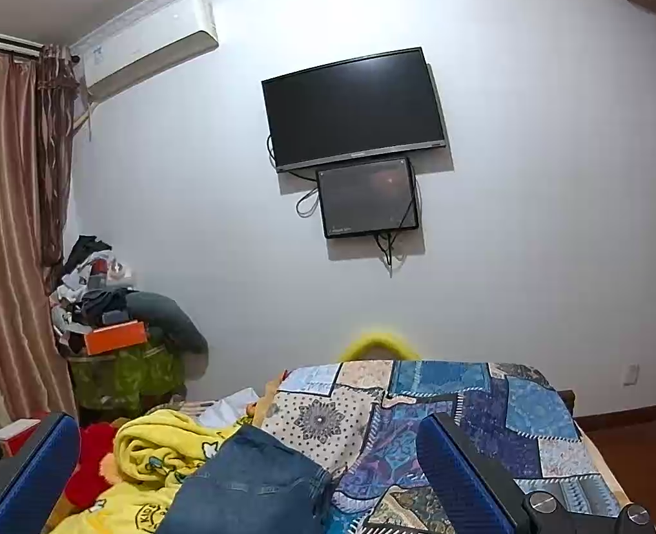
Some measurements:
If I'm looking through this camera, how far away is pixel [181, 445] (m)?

0.66 m

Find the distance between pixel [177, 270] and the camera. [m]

1.91 m

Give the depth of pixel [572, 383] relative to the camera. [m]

1.51 m

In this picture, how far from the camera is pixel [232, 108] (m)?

1.76 m

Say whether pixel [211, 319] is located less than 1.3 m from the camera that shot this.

no

